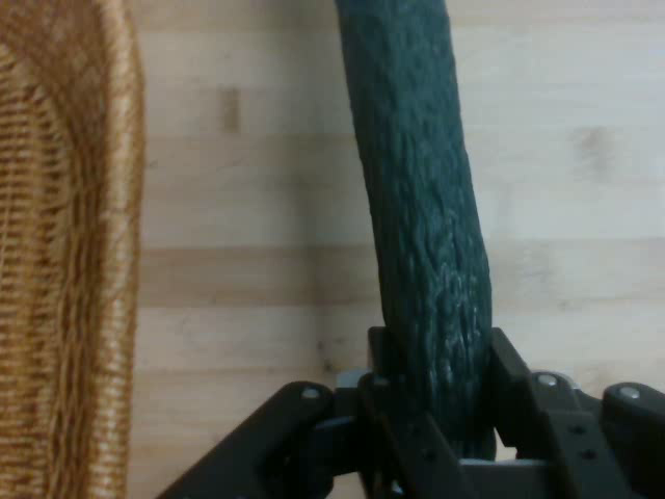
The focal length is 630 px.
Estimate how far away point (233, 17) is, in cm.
27.7
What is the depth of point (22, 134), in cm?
25.7
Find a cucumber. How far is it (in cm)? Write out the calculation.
Pixel: (421, 198)
Endpoints: (374, 235), (478, 218)
Size in pixels = √((478 - 374)² + (235 - 218)²) = 105 px
Physical size ≈ 2.6 cm
Distance = focal length × physical size / size in pixels = 630 × 2.6 / 105 = 15.6 cm
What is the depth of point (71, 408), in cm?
23.2
